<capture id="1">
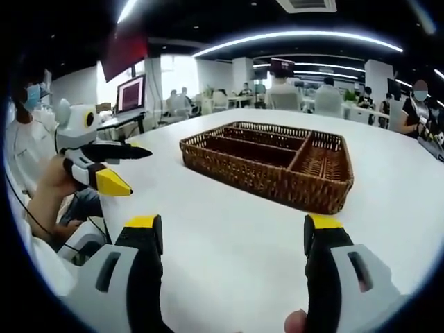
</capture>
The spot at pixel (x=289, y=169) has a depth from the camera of 19.4 cm.
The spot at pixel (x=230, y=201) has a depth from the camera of 21.6 cm.
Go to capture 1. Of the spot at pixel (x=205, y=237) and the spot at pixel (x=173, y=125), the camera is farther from the spot at pixel (x=173, y=125).
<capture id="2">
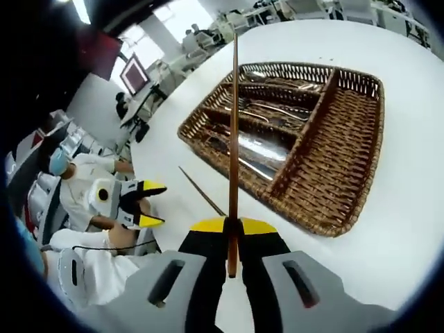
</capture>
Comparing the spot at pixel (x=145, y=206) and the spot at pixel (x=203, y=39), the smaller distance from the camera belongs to the spot at pixel (x=145, y=206).
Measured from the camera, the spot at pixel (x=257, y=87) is 25.8 cm away.
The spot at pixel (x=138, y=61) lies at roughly 57.5 cm from the camera.
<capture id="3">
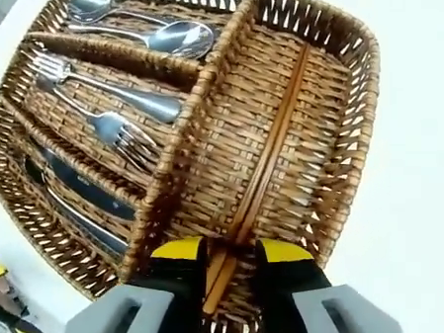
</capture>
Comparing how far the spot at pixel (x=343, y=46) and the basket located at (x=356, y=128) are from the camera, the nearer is the basket located at (x=356, y=128).
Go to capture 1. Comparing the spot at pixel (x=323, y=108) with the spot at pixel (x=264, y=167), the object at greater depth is the spot at pixel (x=323, y=108).
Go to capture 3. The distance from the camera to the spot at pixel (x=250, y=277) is 13.2 cm.
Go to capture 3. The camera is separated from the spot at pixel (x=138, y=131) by 14.2 cm.
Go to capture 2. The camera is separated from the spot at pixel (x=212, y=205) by 22.6 cm.
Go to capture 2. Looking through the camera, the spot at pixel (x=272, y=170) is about 19.7 cm away.
